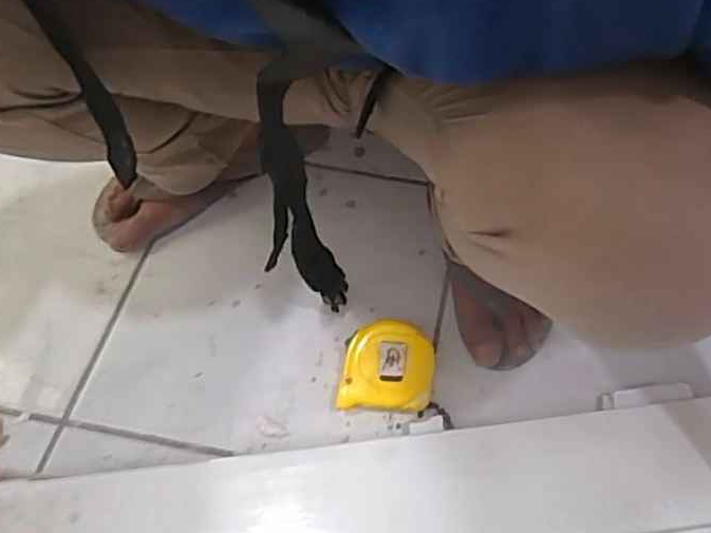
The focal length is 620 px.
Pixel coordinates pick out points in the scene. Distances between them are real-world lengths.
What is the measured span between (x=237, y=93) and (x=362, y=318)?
0.259 metres

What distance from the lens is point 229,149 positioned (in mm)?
566

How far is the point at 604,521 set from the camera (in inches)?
19.13

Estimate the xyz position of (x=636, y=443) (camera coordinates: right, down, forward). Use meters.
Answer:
(0.234, 0.147, 0.504)

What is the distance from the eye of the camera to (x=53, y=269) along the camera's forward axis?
0.663 metres

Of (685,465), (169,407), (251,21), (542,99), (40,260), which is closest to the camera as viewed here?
(542,99)

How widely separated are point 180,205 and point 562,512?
1.467ft

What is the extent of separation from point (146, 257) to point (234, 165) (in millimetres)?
145

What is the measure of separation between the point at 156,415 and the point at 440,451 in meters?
0.247

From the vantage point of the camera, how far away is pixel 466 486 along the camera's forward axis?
512 millimetres

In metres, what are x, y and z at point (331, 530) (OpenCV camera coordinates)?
(-0.012, 0.194, 0.503)

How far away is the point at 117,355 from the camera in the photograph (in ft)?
2.046

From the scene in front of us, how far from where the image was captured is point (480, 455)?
519 mm

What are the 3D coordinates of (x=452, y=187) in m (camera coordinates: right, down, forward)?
(0.047, -0.038, 0.287)

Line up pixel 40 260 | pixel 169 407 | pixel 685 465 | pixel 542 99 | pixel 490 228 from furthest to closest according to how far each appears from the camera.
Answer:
pixel 40 260 → pixel 169 407 → pixel 685 465 → pixel 490 228 → pixel 542 99

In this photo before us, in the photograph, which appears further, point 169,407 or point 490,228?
point 169,407

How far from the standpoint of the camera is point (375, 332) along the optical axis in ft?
1.829

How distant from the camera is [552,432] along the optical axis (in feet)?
1.702

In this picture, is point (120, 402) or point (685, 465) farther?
point (120, 402)

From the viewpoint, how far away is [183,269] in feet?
2.131

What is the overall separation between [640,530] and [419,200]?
1.181 feet

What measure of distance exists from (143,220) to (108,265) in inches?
2.15

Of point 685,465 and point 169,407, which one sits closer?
point 685,465
